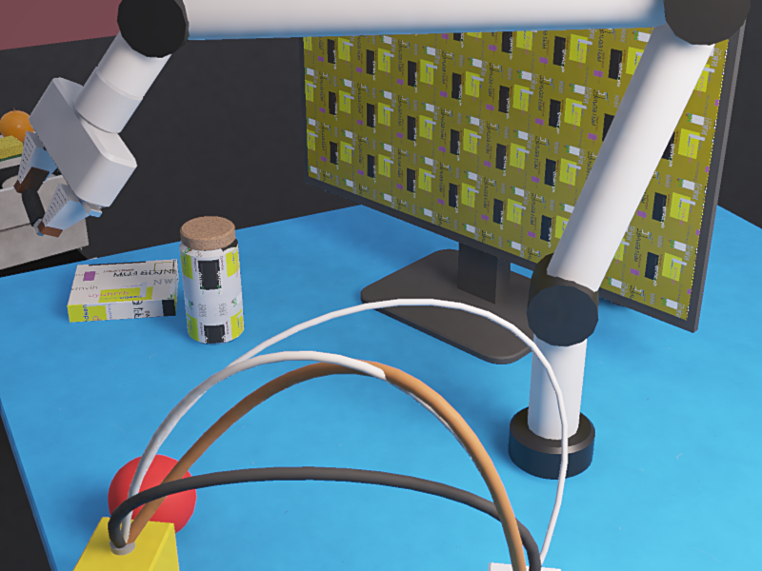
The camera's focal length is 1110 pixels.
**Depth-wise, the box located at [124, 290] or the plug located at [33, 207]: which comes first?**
the plug

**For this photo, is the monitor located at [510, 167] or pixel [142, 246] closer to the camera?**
the monitor located at [510, 167]

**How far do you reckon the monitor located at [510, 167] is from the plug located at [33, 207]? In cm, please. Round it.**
around 47 cm

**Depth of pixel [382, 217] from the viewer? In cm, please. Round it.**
around 147 cm

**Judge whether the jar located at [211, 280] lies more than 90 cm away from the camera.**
yes

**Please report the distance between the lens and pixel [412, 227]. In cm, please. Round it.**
around 144 cm

